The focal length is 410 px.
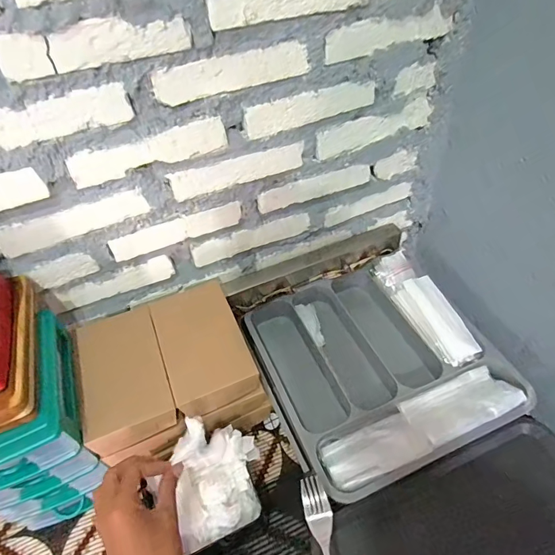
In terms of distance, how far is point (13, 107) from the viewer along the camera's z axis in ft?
1.388

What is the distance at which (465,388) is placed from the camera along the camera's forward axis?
1.936 feet

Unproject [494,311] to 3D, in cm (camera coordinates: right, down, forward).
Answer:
(36.9, 5.8, 70.1)

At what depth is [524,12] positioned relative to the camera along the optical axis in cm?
48.2

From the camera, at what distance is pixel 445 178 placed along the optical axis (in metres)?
0.699

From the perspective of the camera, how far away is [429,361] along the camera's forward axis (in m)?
0.655

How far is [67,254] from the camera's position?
552 mm

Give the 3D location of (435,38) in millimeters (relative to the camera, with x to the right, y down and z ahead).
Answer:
(213, -322, 554)

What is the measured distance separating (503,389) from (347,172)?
39.0 centimetres

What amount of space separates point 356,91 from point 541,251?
34.7cm

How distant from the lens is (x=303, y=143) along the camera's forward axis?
59.0 cm

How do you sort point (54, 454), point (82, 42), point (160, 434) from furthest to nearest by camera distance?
1. point (160, 434)
2. point (54, 454)
3. point (82, 42)

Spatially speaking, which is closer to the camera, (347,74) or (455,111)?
(347,74)

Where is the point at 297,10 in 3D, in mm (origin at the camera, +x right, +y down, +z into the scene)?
(22, -302, 467)

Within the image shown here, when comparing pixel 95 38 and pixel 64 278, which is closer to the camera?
pixel 95 38

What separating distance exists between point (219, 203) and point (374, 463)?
0.415 metres

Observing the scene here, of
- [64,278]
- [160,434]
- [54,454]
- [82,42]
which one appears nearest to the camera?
[82,42]

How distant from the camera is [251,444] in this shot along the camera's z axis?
52.3cm

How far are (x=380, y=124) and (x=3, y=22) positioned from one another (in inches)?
18.39

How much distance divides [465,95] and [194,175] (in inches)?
16.01

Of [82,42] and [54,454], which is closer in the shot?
[82,42]

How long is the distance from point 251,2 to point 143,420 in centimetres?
49.0

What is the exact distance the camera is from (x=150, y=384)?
52.8 centimetres
